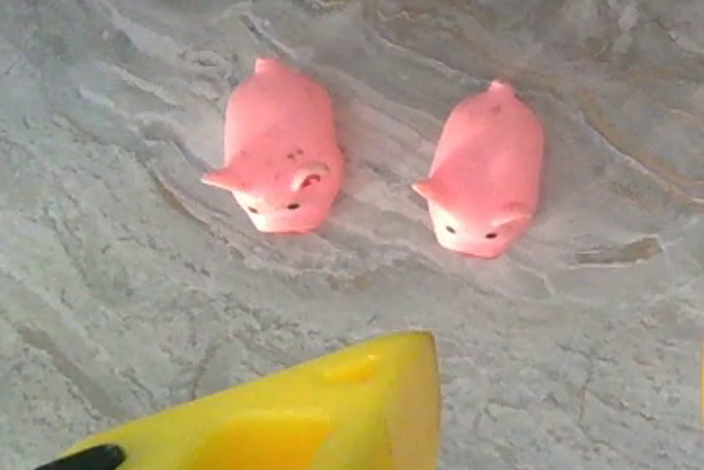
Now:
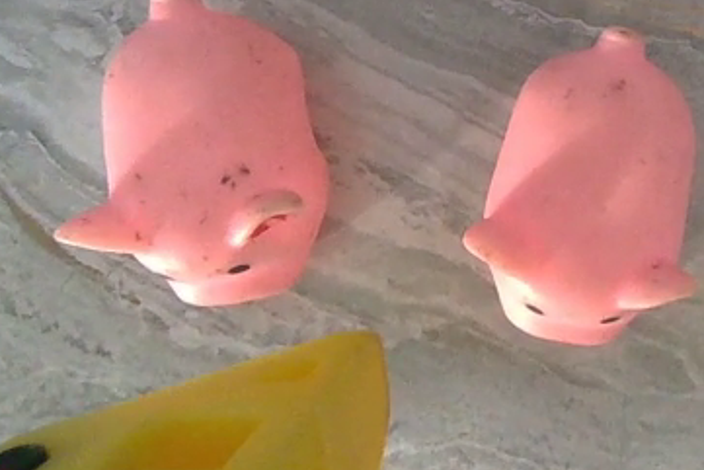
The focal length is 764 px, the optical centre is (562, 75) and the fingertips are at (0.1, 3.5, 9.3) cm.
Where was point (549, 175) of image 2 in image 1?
[459, 154]
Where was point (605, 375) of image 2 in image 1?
[498, 287]
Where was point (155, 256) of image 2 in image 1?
[249, 195]
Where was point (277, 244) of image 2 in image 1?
[315, 194]
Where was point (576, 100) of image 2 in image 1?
[474, 116]
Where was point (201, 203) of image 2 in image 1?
[277, 168]
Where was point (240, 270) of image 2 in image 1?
[294, 207]
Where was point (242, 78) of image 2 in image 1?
[301, 105]
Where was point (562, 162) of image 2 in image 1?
[467, 148]
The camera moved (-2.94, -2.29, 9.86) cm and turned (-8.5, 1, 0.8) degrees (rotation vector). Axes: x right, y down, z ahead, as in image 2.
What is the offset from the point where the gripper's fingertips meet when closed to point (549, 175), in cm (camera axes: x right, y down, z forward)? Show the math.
In image 1: (459, 154)
Lens distortion: small
With the camera's turn undone = (459, 154) rotated by (8.5, -1, -0.8) degrees = (446, 42)
Shift in y = 42 - 175 = -133 px
Pixels from centre = 42 - 75 = -33 px
Depth = (focal length * move down - pixels from centre * move ahead) / shift = (764 * (-2.29) - (-33) * 9.86) / (-133) = (-1749.56 - (-325.38)) / (-133) = -1424.18 / (-133) = 10.7 cm
Right of the camera = (x - centre x) * depth / focal length = (549 - 562) * 10.7 / 764 = -0.2 cm
Down from the camera = (y - centre y) * depth / focal length = (175 - 75) * 10.7 / 764 = 1.4 cm
Offset = (right, down, depth) - fingertips = (-0.2, 1.4, 10.7) - (0.1, 3.5, 9.3) = (-0.3, -2.1, 1.4) cm
Between the fingers? no
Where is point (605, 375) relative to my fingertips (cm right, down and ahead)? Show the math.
In image 1: (498, 287)
Lens distortion: small
With the camera's turn undone = (498, 287) rotated by (8.5, -1, -0.8) degrees = (489, 170)
Shift in y = 170 - 375 = -205 px
Pixels from centre = 170 - 75 = 95 px
Depth = (focal length * move down - pixels from centre * move ahead) / shift = (764 * (-2.29) - 95 * 9.86) / (-205) = (-1749.56 - 936.7) / (-205) = -2686.26 / (-205) = 13.1 cm
Right of the camera = (x - centre x) * depth / focal length = (605 - 562) * 13.1 / 764 = 0.7 cm
Down from the camera = (y - centre y) * depth / focal length = (375 - 75) * 13.1 / 764 = 5.1 cm
Offset = (right, down, depth) - fingertips = (0.7, 5.1, 13.1) - (0.1, 3.5, 9.3) = (0.6, 1.6, 3.8) cm
Between the fingers? no
